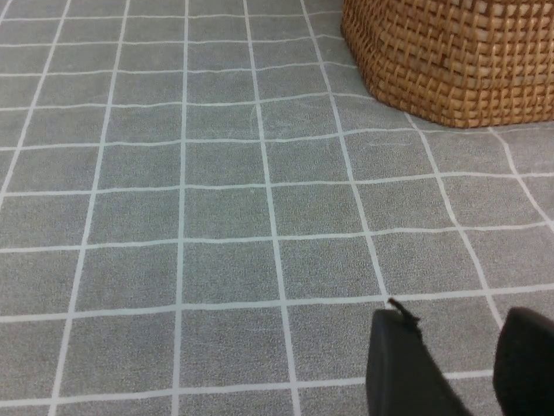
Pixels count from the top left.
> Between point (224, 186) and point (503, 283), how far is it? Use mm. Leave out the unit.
146
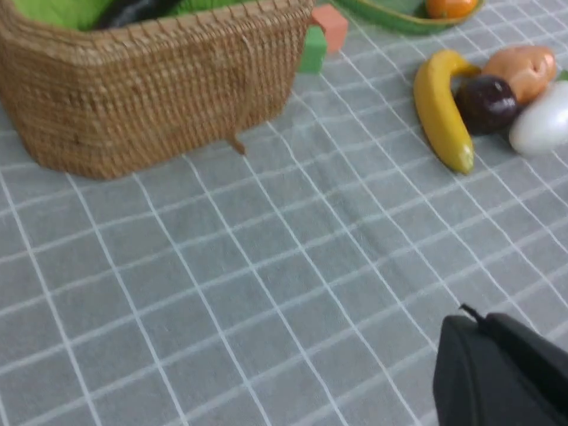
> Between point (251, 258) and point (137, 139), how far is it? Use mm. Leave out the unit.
131
